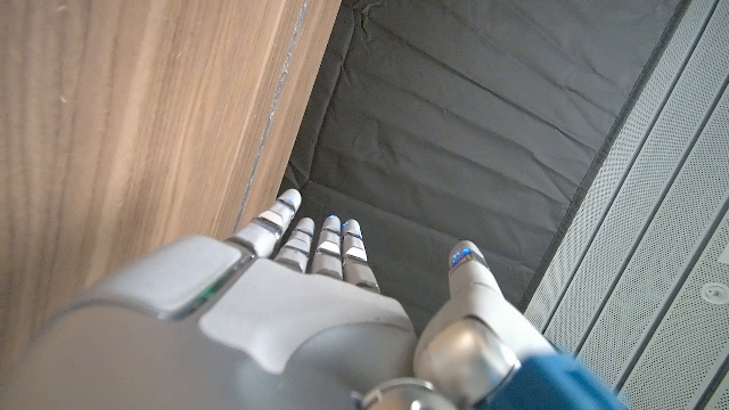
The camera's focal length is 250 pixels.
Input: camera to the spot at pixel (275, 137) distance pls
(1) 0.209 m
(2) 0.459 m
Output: (2)
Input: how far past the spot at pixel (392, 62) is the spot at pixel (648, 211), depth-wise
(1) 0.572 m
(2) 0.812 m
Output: (1)
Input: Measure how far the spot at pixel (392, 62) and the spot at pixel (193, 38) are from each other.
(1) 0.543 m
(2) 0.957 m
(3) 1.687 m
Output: (1)
